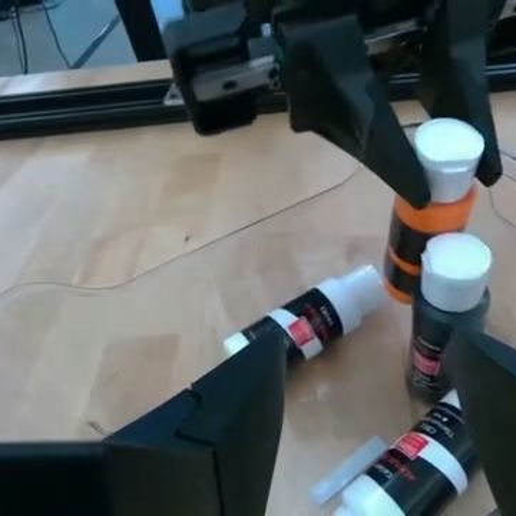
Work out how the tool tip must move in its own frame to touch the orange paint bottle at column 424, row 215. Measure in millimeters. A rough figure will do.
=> 30 millimetres to the right, 9 millimetres up and 86 millimetres forward, gripper frame.
